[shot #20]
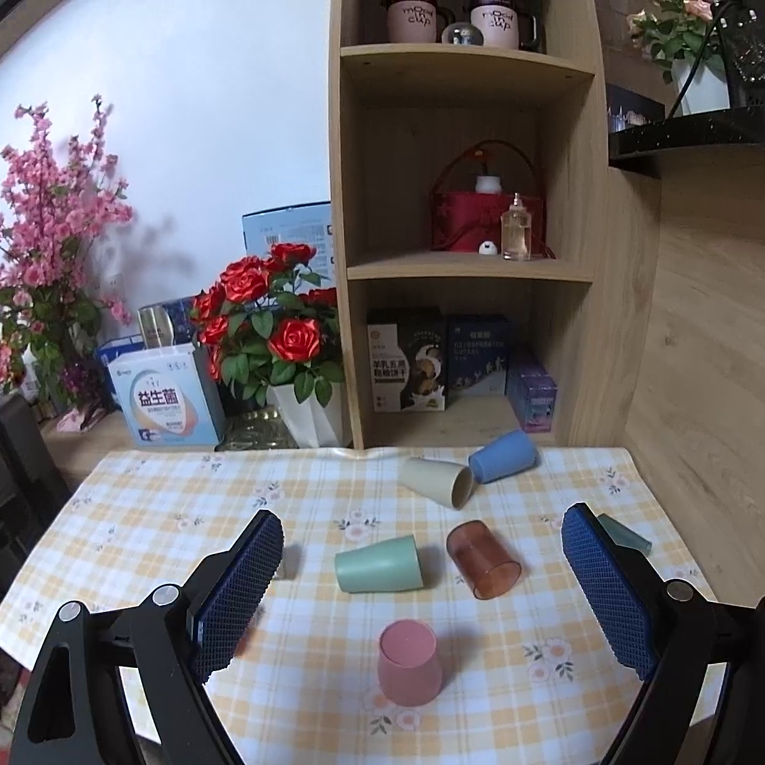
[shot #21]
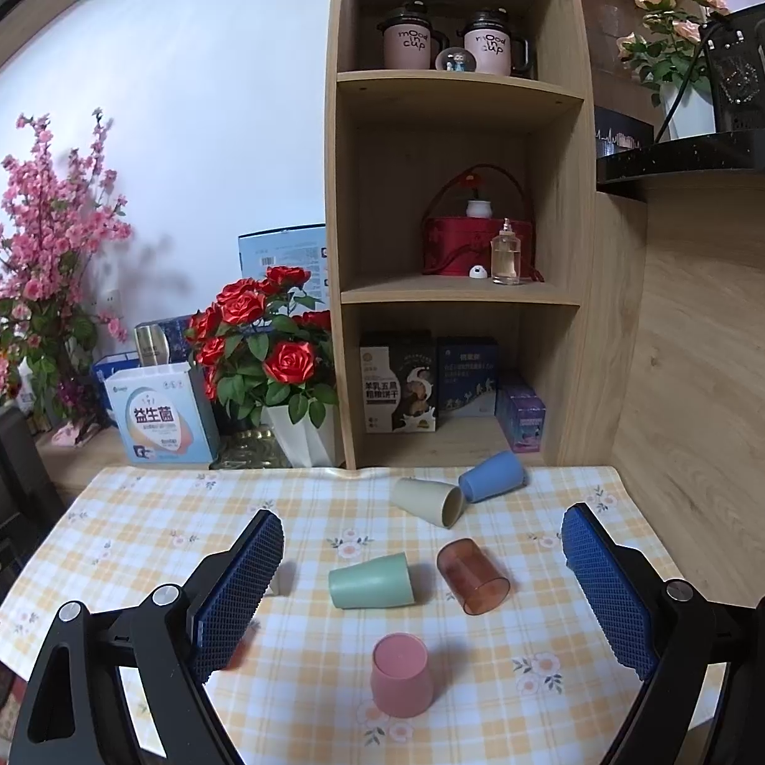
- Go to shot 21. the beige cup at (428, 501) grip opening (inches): 2.6
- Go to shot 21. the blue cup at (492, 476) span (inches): 4.7
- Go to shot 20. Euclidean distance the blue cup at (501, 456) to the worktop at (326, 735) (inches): 19.9
